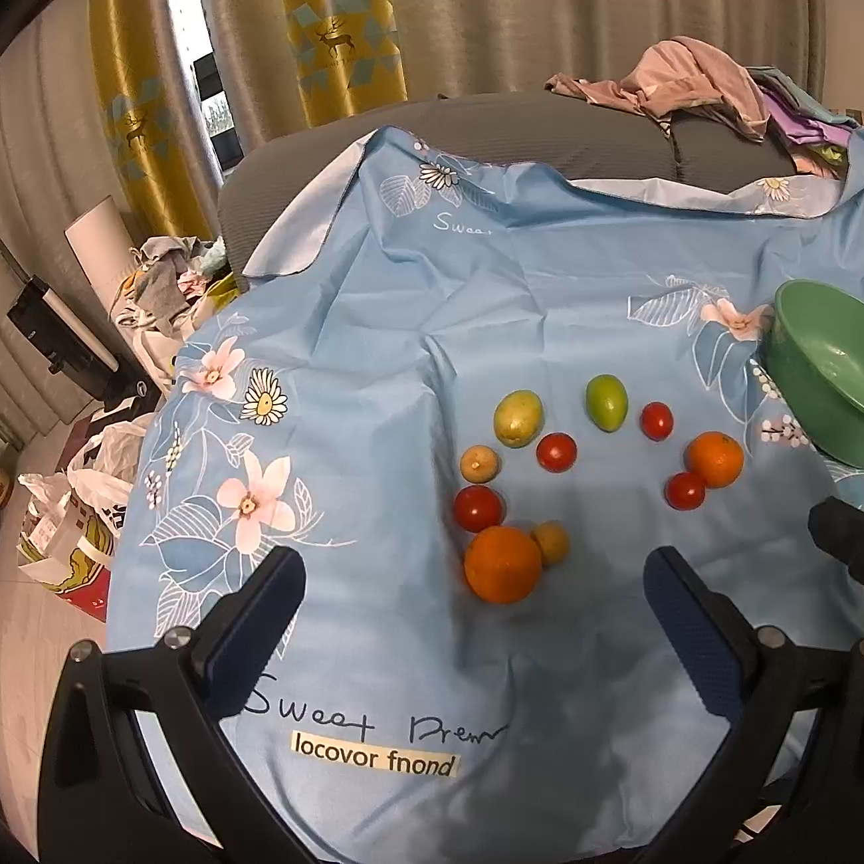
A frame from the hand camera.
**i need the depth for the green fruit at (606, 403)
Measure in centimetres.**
It's 29.3 centimetres away.

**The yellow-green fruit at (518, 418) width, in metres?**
Best guess: 0.037 metres.

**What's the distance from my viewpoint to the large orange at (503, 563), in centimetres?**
Approximately 21.5 centimetres.

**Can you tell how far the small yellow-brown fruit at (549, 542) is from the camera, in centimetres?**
The depth is 23.6 centimetres.

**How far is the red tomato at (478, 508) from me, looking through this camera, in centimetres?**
25.3 centimetres or so.

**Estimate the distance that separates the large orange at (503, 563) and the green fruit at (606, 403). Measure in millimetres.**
147 millimetres or so.

